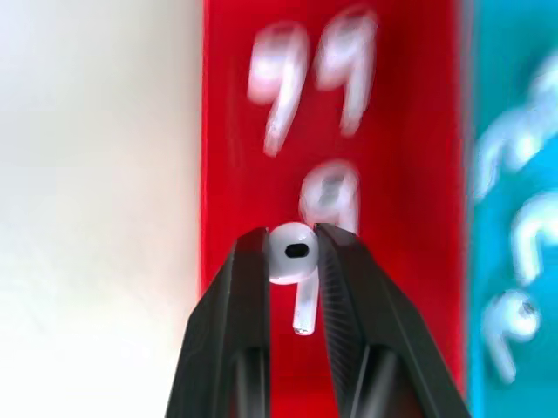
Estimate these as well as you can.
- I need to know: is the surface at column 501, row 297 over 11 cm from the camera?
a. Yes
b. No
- a.
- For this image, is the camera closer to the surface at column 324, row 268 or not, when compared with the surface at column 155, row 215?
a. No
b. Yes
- b.
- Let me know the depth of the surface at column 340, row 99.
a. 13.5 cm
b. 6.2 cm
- a.
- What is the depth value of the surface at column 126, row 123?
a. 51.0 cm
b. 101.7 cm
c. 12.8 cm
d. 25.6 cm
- c.
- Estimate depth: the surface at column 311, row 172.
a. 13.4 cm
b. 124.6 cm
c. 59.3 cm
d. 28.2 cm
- a.
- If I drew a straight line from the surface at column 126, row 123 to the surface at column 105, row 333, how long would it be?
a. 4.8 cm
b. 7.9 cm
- b.
